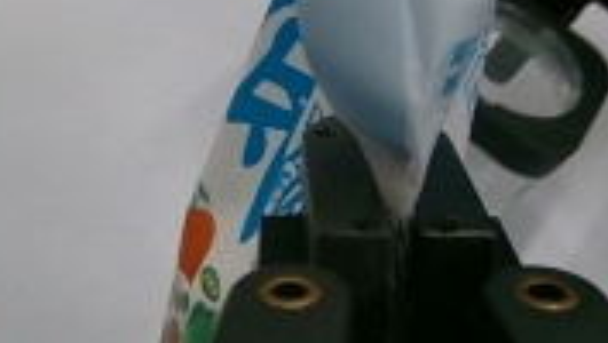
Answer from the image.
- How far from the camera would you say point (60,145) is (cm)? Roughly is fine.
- 28 centimetres.
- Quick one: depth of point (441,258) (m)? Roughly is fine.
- 0.08 metres.
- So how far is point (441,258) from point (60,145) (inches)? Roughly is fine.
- 9 inches.
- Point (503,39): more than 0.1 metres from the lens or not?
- Yes.
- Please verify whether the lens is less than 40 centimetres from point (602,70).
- Yes.
